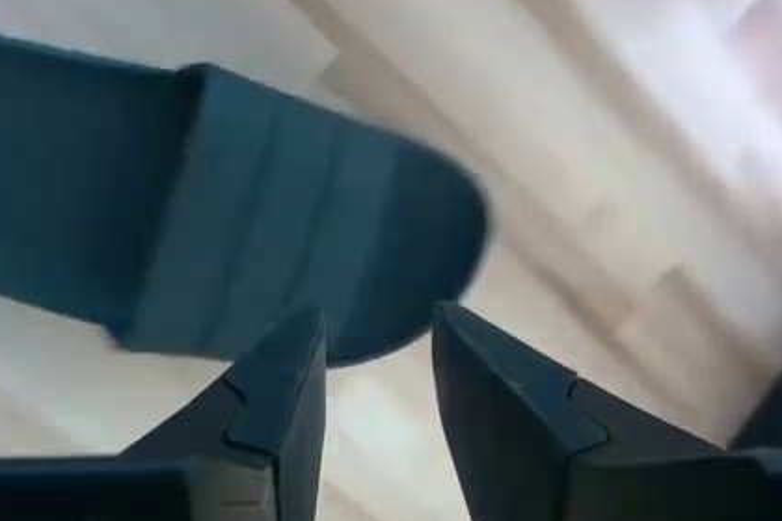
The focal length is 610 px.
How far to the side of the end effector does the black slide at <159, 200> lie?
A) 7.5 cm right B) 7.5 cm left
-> B
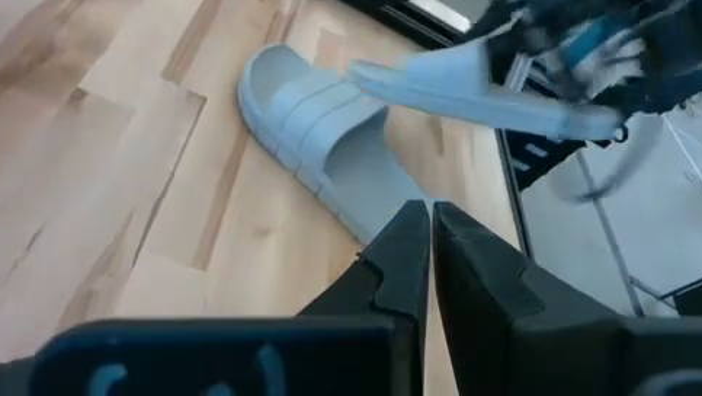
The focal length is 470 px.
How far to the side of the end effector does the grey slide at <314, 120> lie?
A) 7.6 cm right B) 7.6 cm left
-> B
